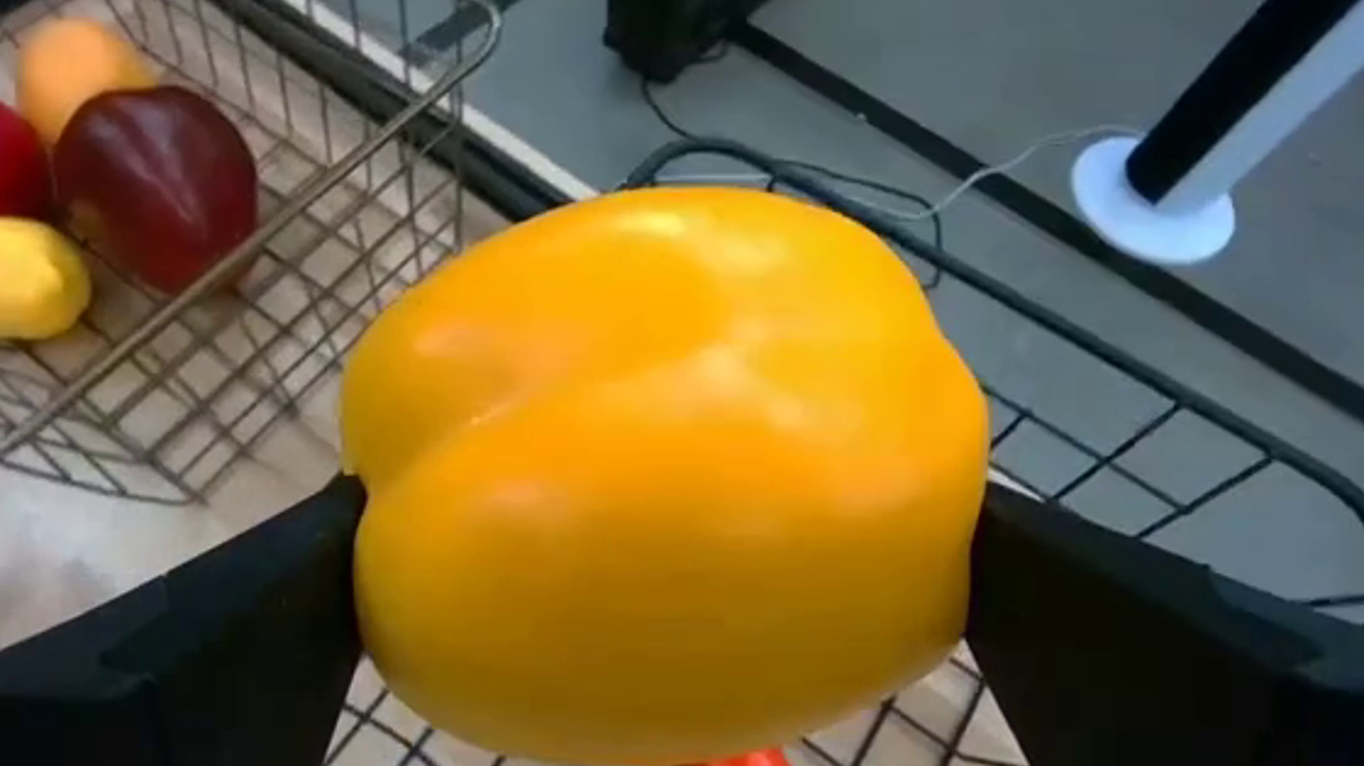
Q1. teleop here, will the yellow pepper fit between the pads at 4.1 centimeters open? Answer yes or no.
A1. No.

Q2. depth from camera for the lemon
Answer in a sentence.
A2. Its depth is about 31.4 centimeters.

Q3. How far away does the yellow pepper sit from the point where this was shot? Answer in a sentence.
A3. The depth is 8.1 centimeters.

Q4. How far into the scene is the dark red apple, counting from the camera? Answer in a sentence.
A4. It's 31.4 centimeters away.

